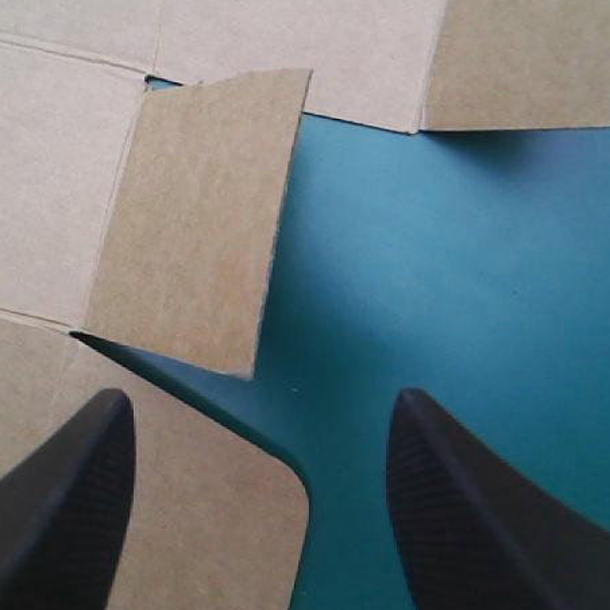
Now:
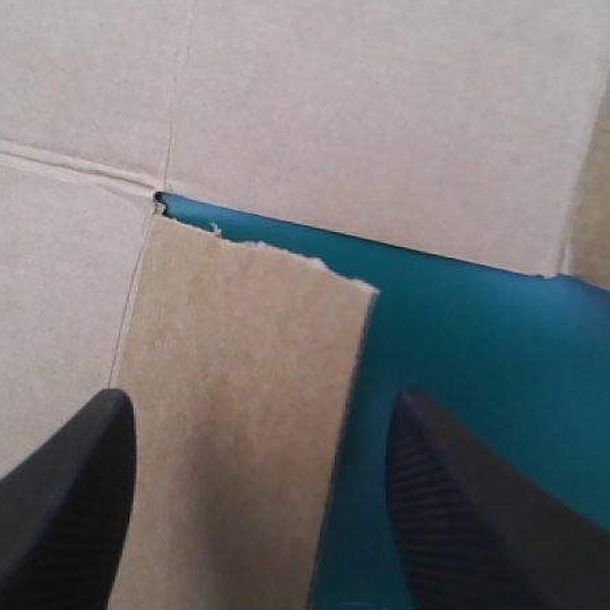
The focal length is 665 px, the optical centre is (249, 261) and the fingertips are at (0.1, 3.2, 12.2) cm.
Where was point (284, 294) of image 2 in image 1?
[253, 93]
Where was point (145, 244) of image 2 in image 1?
[137, 113]
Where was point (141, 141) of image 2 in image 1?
[137, 39]
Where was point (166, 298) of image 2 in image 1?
[158, 137]
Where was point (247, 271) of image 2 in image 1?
[226, 92]
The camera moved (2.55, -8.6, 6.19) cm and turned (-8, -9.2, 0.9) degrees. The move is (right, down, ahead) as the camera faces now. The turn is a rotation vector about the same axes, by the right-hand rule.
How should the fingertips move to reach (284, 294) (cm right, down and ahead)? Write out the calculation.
In image 1: (253, 93)
Lens distortion: small
With the camera's turn undone = (253, 93) rotated by (8, 9.2, -0.9) degrees = (360, -14)
Parallax in y = -14 - 294 = -308 px
Pixels from centre = -14 - 261 = -275 px
Depth = (focal length · move down - pixels from centre · move ahead) / parallax = (665 · (-8.6) - (-275) · 6.19) / (-308) = (-5719 - (-1702.25)) / (-308) = -4016.75 / (-308) = 13.0 cm
Right of the camera = (x - centre x) · depth / focal length = (284 - 249) · 13.0 / 665 = 0.7 cm
Down from the camera = (y - centre y) · depth / focal length = (294 - 261) · 13.0 / 665 = 0.6 cm
Offset = (right, down, depth) - fingertips = (0.7, 0.6, 13.0) - (0.1, 3.2, 12.2) = (0.6, -2.6, 0.8) cm
Is that point where the fingertips would close? no
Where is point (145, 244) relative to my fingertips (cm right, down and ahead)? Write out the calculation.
In image 1: (137, 113)
Lens distortion: small
With the camera's turn undone = (137, 113) rotated by (8, 9.2, -0.9) degrees = (239, 16)
Parallax in y = 16 - 244 = -228 px
Pixels from centre = 16 - 261 = -245 px
Depth = (focal length · move down - pixels from centre · move ahead) / parallax = (665 · (-8.6) - (-245) · 6.19) / (-228) = (-5719 - (-1516.55)) / (-228) = -4202.45 / (-228) = 18.4 cm
Right of the camera = (x - centre x) · depth / focal length = (145 - 249) · 18.4 / 665 = -2.9 cm
Down from the camera = (y - centre y) · depth / focal length = (244 - 261) · 18.4 / 665 = -0.5 cm
Offset = (right, down, depth) - fingertips = (-2.9, -0.5, 18.4) - (0.1, 3.2, 12.2) = (-3.0, -3.7, 6.2) cm
Is that point where the fingertips would close? no
